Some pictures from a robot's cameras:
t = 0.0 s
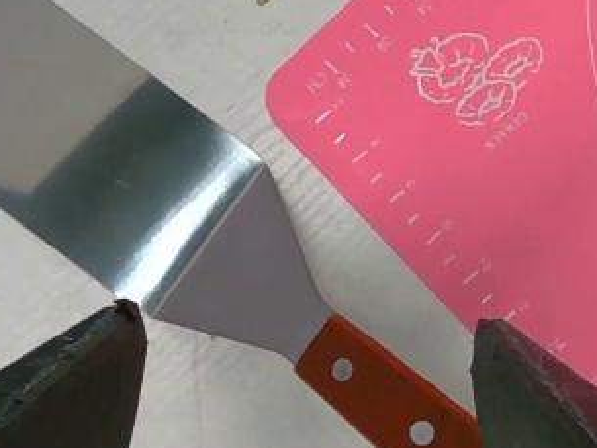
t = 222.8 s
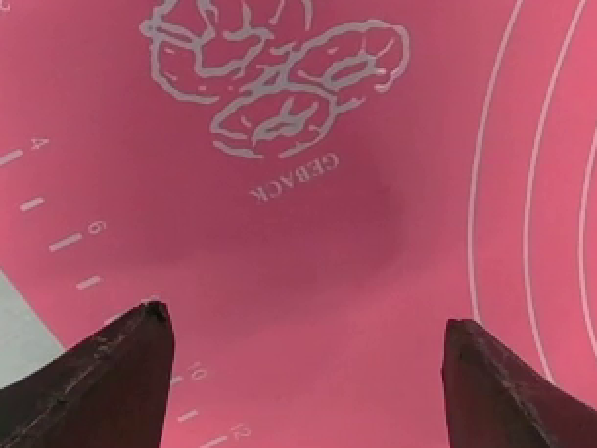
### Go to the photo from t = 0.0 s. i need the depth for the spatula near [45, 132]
It's 31 cm away.

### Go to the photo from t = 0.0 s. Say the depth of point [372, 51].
30 cm from the camera.

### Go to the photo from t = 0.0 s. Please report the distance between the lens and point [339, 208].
It's 30 cm away.

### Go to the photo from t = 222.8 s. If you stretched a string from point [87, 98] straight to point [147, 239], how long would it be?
~3 cm

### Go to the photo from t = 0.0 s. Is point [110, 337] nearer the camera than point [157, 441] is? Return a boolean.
True

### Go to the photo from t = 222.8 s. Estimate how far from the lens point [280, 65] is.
15 cm from the camera.

